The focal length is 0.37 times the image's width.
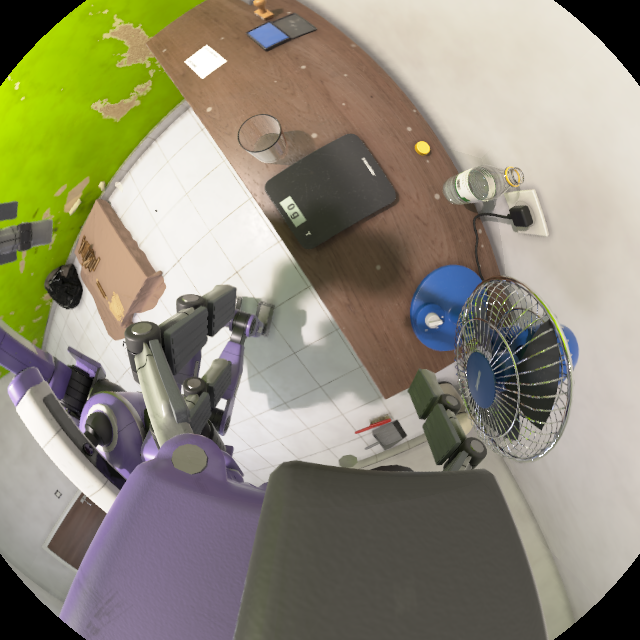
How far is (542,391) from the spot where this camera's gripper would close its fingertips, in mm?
244

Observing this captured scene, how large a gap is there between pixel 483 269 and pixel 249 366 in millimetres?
1423

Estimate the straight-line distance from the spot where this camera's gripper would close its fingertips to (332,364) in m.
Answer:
1.357

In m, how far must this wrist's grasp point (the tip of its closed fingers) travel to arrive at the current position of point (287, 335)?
1.292

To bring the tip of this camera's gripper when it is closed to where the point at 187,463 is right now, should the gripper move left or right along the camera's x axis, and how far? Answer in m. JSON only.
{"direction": "left", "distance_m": 0.030}

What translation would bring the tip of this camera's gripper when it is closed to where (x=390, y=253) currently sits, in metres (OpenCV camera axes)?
(0.143, -0.166, 0.318)

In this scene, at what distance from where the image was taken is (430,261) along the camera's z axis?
469 millimetres

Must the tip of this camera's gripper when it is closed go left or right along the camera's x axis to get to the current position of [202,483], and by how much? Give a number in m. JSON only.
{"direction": "left", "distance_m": 0.025}

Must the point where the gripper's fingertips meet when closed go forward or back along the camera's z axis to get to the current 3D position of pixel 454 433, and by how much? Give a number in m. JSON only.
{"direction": "back", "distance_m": 0.055}

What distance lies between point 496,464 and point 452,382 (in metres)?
0.700

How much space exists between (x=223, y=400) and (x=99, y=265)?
4.599 ft

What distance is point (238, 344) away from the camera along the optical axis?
2.876ft

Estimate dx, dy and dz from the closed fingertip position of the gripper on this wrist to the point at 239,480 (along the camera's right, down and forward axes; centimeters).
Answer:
(-14.8, 26.0, 19.3)

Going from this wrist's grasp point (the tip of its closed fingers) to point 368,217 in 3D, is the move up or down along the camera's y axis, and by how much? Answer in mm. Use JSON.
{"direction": "up", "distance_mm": 235}

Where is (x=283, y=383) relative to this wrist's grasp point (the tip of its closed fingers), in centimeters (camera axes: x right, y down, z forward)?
(-24.9, 39.8, 140.1)

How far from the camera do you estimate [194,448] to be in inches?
1.56

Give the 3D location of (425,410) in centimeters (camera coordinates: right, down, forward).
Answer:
(6.4, 5.5, 12.8)

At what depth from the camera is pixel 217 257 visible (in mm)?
1274

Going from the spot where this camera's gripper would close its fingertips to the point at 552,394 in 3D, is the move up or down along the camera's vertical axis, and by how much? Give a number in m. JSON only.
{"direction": "down", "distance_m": 0.049}

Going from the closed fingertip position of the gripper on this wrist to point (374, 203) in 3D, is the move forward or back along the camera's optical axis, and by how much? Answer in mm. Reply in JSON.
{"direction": "forward", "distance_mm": 267}
